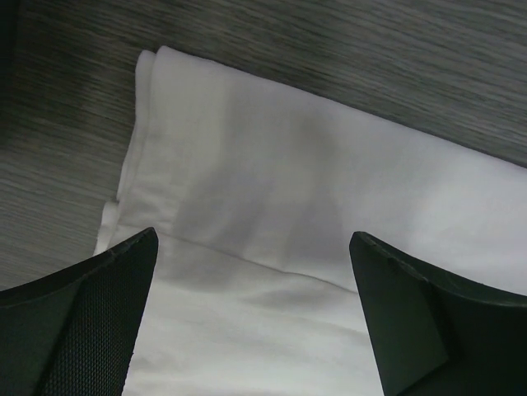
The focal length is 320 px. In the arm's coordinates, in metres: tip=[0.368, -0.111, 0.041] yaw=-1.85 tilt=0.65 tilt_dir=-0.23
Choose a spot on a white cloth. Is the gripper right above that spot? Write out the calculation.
White cloth: at (255, 175)
Spot straight below the gripper: (259, 222)
Error right in the image ≈ -0.002 m
Error up in the image ≈ 0.025 m
Image right, in the arm's axes = (cos(yaw), sin(yaw)) = (cos(-1.85), sin(-1.85)) = (-0.276, -0.961)
Image up, in the arm's axes = (-sin(yaw), cos(yaw)) = (0.961, -0.276)
Move = error right × image right + error up × image up = -0.002 × (-0.276, -0.961) + 0.025 × (0.961, -0.276) = (0.025, -0.005) m
New position = tip + move = (0.368, -0.111) + (0.025, -0.005) = (0.393, -0.116) m
Length of the move = √(0.025² + (-0.005)²) = 0.025 m
Lined up (within 0.02 m)? 0.025 ≥ 0.02, so no
